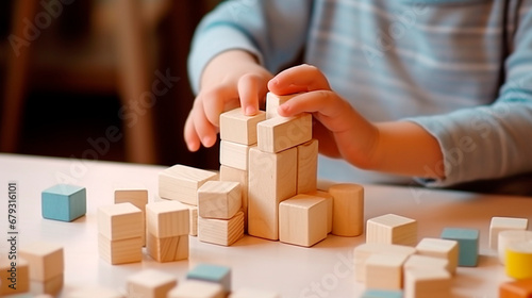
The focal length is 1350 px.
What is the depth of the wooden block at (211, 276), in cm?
77.2
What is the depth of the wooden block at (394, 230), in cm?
85.1
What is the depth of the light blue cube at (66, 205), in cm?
89.9
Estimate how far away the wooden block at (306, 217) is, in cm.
86.4
